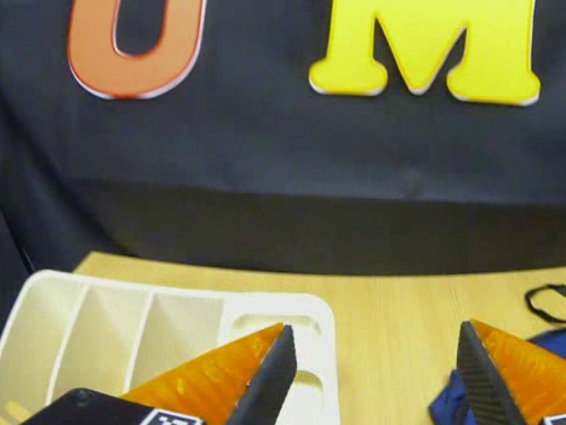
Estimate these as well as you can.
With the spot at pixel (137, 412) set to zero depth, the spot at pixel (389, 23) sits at 357 millimetres.
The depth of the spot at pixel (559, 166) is 497 millimetres.
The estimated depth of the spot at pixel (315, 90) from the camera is 503 millimetres.
